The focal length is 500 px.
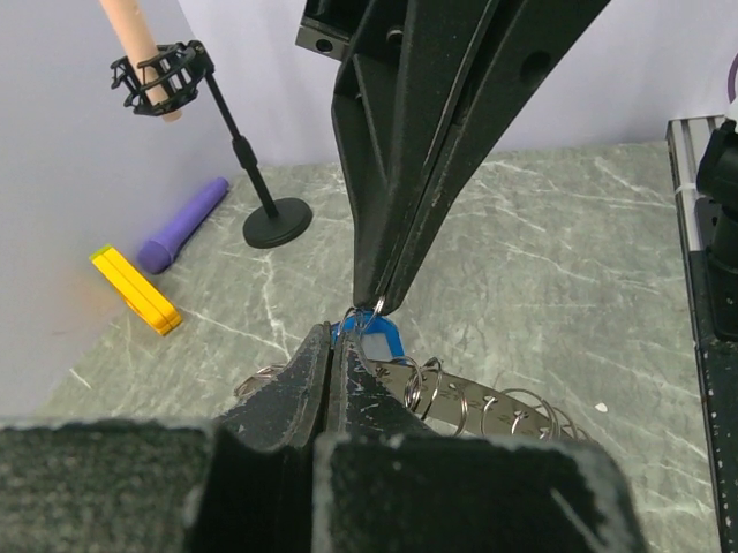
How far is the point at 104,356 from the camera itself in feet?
2.121

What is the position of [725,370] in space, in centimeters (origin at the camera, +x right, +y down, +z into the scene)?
(29.7, 7.8, 41.6)

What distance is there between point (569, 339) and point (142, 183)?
0.633 metres

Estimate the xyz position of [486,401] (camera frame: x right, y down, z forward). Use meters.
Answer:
(0.036, 0.038, 0.152)

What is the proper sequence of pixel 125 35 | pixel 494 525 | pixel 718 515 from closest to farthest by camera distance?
pixel 494 525 → pixel 718 515 → pixel 125 35

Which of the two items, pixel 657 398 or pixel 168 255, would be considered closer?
pixel 657 398

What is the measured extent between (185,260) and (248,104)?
0.322 meters

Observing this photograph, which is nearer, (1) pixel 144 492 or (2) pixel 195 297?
(1) pixel 144 492

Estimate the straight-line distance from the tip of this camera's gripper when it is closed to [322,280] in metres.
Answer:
0.497

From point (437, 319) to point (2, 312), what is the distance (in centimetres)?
50.8

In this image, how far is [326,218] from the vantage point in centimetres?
74.8

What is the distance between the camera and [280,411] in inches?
3.31

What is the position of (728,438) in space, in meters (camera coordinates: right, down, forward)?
(0.271, 0.122, 0.377)

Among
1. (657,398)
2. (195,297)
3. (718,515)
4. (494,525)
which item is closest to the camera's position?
(494,525)

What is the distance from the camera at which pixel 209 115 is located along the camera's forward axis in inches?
34.36

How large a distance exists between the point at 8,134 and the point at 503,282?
599 mm

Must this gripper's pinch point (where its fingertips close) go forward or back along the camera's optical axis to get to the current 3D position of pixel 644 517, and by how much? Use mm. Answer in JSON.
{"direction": "forward", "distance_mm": 205}

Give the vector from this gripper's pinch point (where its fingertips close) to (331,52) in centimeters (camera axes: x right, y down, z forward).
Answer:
(-0.3, -9.6, 2.2)

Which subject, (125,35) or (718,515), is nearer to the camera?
(718,515)

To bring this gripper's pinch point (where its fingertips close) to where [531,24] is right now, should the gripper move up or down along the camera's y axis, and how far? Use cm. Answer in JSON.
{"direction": "up", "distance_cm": 7.9}

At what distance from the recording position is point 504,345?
0.494m

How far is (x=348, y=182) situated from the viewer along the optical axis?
0.544 feet

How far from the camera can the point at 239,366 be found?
0.568m

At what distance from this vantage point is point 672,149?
65.8 centimetres

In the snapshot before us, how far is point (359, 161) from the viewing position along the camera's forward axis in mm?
168

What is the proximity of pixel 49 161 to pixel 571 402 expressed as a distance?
0.659 metres

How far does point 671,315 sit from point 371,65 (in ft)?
1.424
